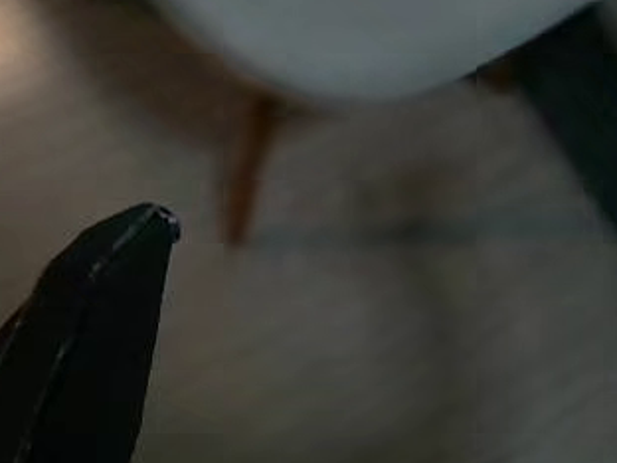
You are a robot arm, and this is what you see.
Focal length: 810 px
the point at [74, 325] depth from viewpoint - 0.079 m
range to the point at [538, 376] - 0.832 m
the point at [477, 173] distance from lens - 0.892 m
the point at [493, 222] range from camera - 0.875 m
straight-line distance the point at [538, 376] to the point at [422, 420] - 0.127 m
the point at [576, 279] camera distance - 0.856 m
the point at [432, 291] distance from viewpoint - 0.856 m
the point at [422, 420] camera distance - 0.833 m
